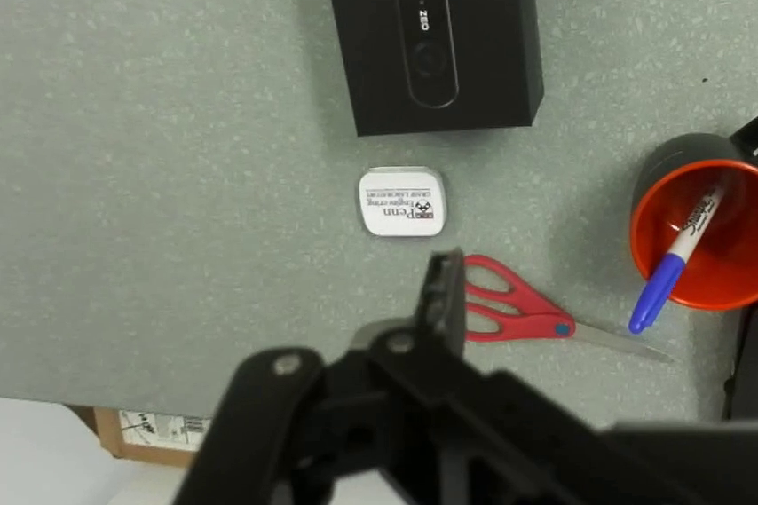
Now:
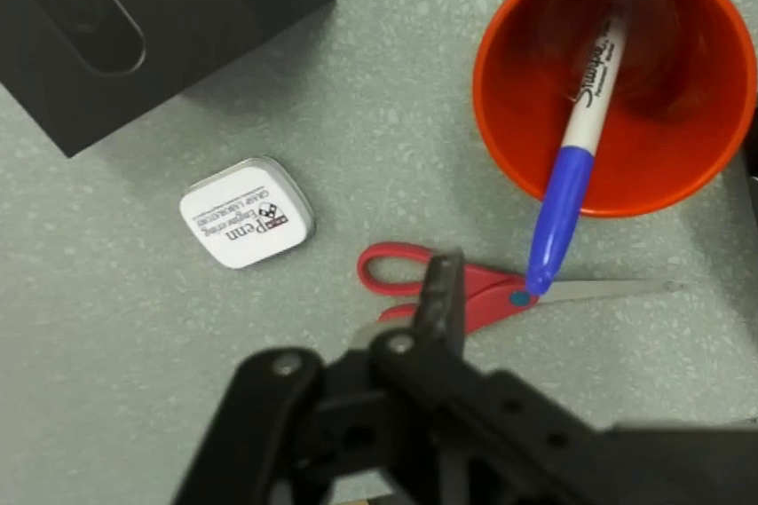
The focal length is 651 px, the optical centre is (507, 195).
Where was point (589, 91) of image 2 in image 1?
[693, 226]
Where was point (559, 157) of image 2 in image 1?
[665, 258]
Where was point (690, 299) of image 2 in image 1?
[670, 371]
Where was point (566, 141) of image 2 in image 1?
[671, 250]
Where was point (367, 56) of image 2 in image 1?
[540, 136]
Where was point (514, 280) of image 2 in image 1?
[562, 314]
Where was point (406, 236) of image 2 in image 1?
[501, 257]
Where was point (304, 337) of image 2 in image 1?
[385, 300]
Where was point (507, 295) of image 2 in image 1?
[553, 324]
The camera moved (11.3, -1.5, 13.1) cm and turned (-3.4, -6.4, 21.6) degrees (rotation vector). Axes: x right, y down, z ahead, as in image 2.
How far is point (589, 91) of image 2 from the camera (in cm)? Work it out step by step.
Match in image 1: (693, 226)
Lens distortion: small
Corrected for the turn = (693, 226) rotated by (3.4, 6.4, -21.6) degrees = (764, 101)
Shift in x = 764 - 589 = 175 px
Pixels from centre = 764 - 507 = 257 px
Depth = (focal length · move right - pixels from centre · move ahead) / shift = (651 · 11.3 - 257 · 13.1) / 175 = (7356.3 - 3366.7) / 175 = 3989.6 / 175 = 22.8 cm
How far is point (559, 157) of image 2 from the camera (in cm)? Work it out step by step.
Match in image 1: (665, 258)
Lens distortion: small
Corrected for the turn = (665, 258) rotated by (3.4, 6.4, -21.6) degrees = (748, 143)
Shift in x = 748 - 559 = 189 px
Pixels from centre = 748 - 507 = 241 px
Depth = (focal length · move right - pixels from centre · move ahead) / shift = (651 · 11.3 - 241 · 13.1) / 189 = (7356.3 - 3157.1) / 189 = 4199.2 / 189 = 22.2 cm
